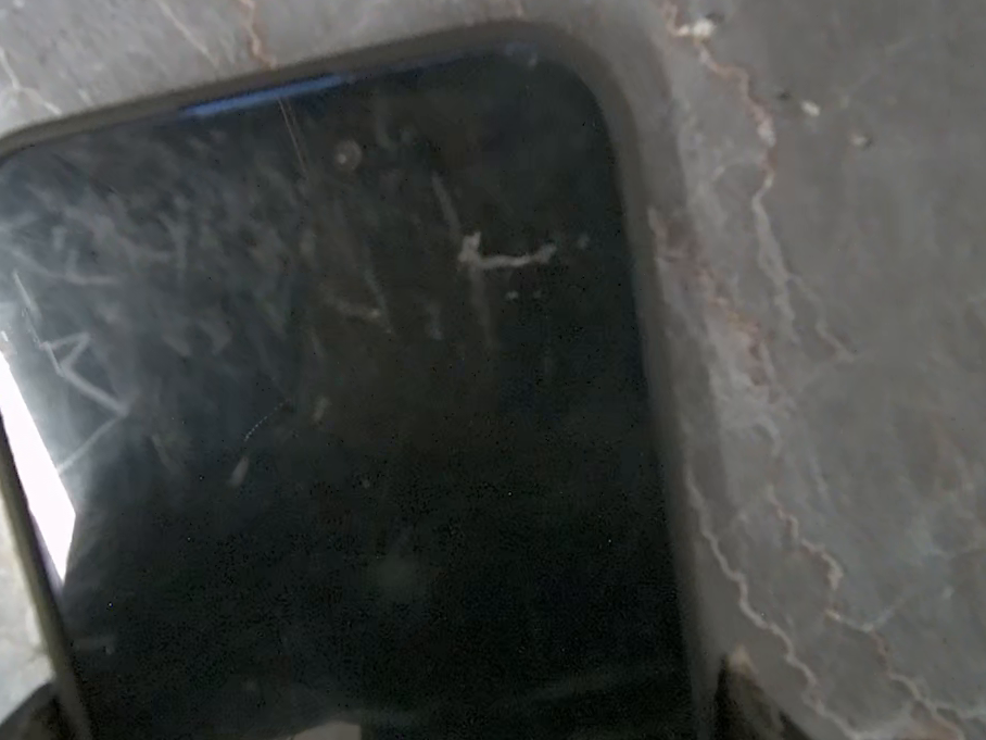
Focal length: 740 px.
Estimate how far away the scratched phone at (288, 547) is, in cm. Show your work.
True size ≈ 7.3 cm
Opposite edges: (32, 583), (667, 496)
Apparent size = √((667 − 32)² + (583 − 496)²) = 641 px
Depth = focal length × true size ÷ apparent size = 740 × 7.3 ÷ 641 = 8.4 cm
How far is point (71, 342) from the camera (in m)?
0.080
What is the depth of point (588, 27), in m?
0.085
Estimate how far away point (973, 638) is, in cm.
9.5
